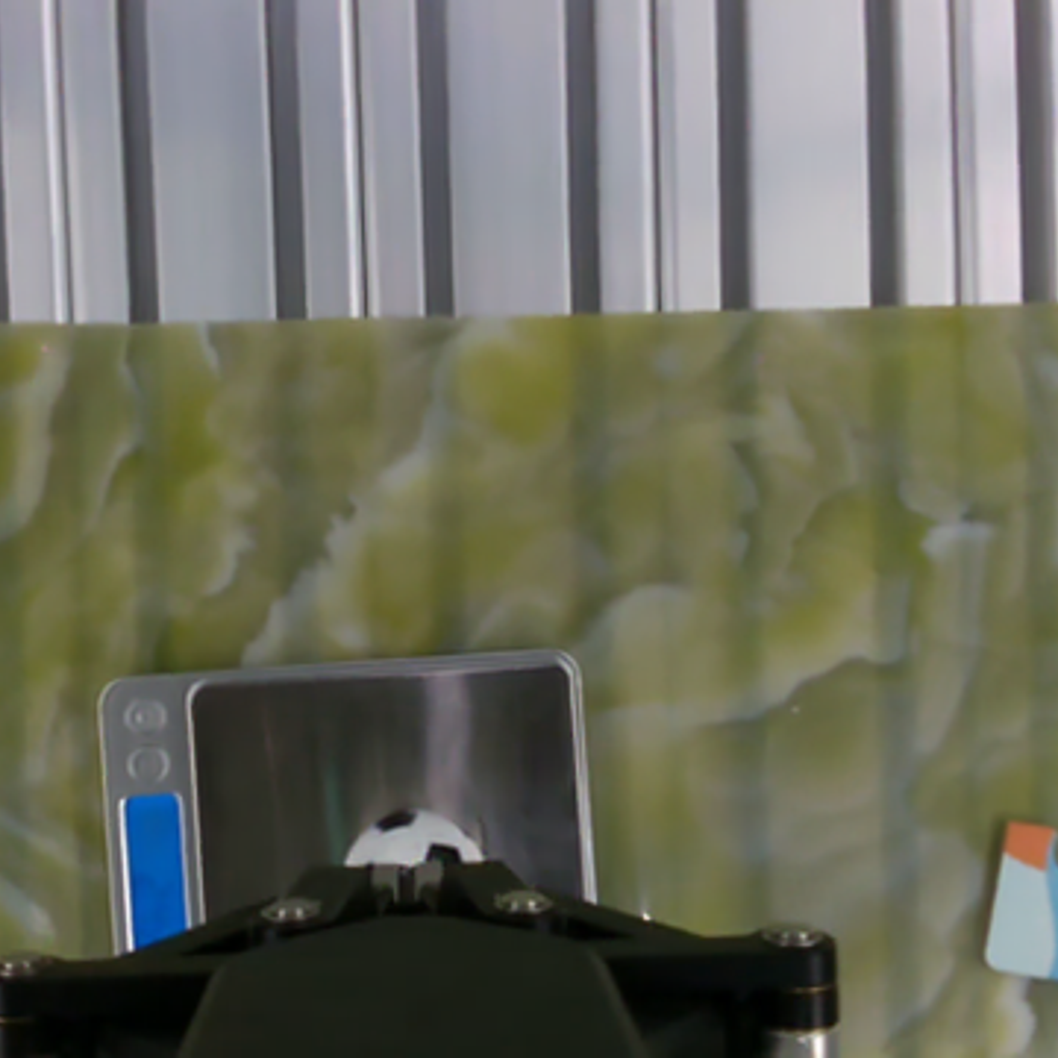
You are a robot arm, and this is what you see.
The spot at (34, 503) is 0 millimeters above the tabletop.
